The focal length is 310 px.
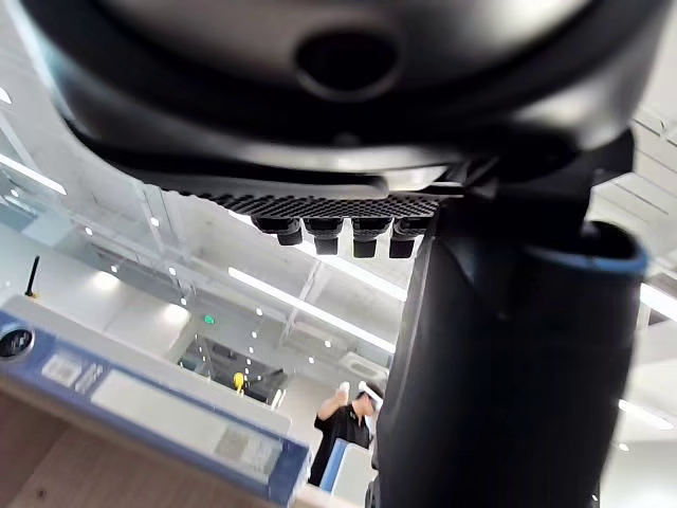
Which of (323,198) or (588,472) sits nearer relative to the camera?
(588,472)

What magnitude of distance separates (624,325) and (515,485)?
1.17 inches

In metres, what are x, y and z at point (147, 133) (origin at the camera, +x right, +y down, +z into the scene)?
(-0.030, -0.020, 0.046)

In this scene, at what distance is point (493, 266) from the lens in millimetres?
50

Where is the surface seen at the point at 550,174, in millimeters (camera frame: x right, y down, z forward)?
(31, -15, 49)

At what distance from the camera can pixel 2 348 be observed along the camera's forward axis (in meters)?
0.258

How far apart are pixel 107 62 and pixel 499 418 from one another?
0.239ft

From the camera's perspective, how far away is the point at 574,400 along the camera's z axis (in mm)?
47

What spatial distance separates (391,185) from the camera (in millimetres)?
62

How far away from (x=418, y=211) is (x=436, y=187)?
0.071ft

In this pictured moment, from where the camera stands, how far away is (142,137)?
46 mm

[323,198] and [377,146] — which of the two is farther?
[323,198]

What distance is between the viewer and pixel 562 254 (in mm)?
48

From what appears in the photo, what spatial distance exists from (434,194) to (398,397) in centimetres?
4.5

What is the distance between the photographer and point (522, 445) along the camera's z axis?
4.8cm

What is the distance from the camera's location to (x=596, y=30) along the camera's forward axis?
37 mm

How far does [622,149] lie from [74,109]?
0.084 m

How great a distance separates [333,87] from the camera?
0.045 meters

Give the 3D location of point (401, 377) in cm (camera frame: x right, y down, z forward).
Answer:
(1.0, 2.2, 6.6)

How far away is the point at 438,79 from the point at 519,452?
5.6 centimetres

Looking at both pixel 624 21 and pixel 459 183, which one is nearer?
pixel 624 21
